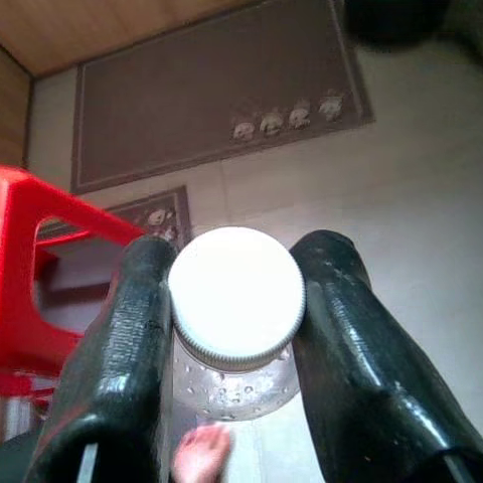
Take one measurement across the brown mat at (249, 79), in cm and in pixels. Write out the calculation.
True span: about 73.4 cm
Edge pixels: (75, 121), (354, 54)
Span in the image = sqrt((354 - 75)^2 + (121 - 54)^2) = 287 px
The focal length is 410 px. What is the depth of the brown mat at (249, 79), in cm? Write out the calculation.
Distance from the camera = focal length * true span / span in the image = 410 * 73.4 / 287 = 104.9 cm
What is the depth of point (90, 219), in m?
0.681
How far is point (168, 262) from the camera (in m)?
0.089
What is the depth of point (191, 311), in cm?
7.8
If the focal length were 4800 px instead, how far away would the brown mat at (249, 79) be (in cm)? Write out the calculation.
Distance from the camera = focal length * true span / span in the image = 4800 * 73.4 / 287 = 1227.6 cm
